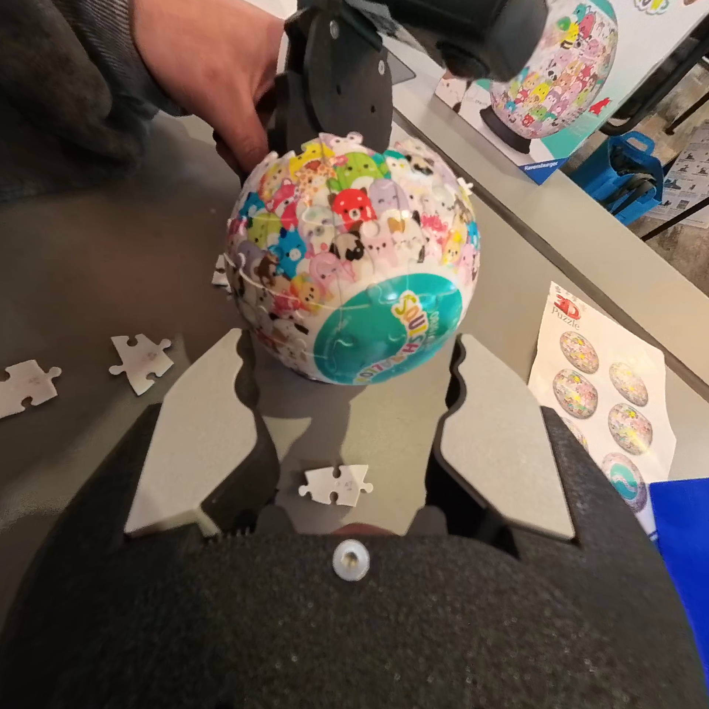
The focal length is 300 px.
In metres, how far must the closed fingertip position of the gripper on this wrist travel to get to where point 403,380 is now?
0.097

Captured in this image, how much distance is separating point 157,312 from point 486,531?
0.215 m

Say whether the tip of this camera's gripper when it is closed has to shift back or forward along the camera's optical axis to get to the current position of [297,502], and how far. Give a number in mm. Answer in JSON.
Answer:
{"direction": "forward", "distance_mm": 33}

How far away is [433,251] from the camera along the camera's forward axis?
0.346ft

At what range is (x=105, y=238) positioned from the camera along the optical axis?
0.671 feet

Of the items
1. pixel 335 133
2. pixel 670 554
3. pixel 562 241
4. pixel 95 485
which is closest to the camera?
pixel 95 485

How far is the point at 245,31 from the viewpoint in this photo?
6.20 inches

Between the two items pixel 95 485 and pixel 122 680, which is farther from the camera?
pixel 95 485

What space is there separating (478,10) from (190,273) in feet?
0.667

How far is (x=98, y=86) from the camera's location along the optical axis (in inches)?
6.63

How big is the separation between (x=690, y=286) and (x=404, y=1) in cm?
51.4

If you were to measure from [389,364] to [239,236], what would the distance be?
0.256 ft

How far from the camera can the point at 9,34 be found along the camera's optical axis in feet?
0.462

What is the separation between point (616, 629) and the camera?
45 millimetres

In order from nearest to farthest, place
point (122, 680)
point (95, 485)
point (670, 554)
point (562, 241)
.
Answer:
point (122, 680)
point (95, 485)
point (670, 554)
point (562, 241)

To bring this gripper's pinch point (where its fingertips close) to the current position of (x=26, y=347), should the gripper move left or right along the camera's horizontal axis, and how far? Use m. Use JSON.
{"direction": "left", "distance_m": 0.185}

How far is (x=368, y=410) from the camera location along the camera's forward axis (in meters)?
0.210

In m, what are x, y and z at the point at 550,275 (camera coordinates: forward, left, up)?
(0.325, -0.213, 0.086)

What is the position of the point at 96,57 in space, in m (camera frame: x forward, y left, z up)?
(0.167, 0.145, 0.167)

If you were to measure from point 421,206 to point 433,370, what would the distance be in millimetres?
154

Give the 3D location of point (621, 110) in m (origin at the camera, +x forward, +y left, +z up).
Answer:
(1.186, -1.063, 0.972)

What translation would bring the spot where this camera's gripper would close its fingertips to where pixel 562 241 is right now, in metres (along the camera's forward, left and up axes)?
(0.213, -0.250, 0.125)

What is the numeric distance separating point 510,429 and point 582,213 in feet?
1.506

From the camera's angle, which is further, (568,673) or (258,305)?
(258,305)

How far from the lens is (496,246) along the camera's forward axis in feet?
1.046

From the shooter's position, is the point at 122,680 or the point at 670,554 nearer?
the point at 122,680

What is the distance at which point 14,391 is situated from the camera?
0.157 m
